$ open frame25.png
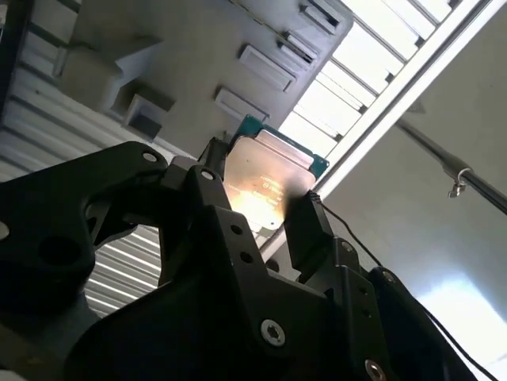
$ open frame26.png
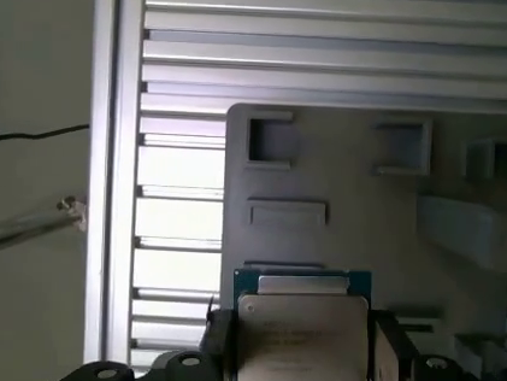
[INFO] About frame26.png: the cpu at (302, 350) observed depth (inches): 6.2
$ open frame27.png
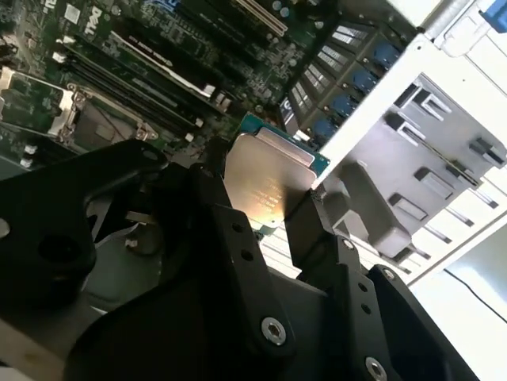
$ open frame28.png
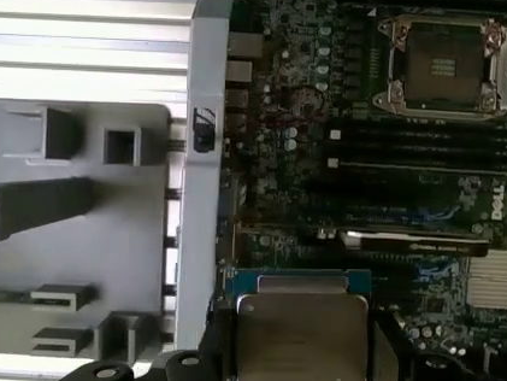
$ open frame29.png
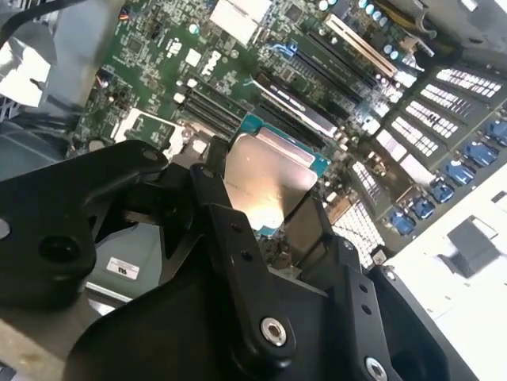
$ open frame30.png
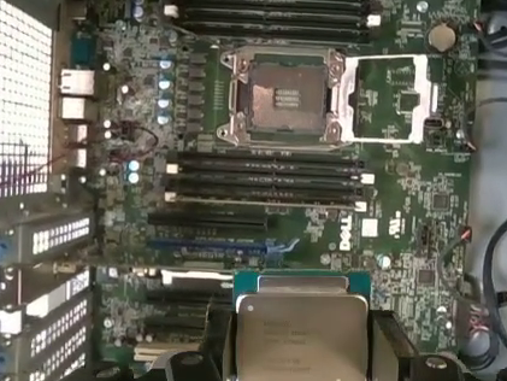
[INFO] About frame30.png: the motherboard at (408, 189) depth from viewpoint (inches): 14.2
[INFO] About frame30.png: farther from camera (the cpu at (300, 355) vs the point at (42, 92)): point at (42, 92)
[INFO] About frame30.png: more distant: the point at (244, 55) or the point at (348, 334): point at (244, 55)
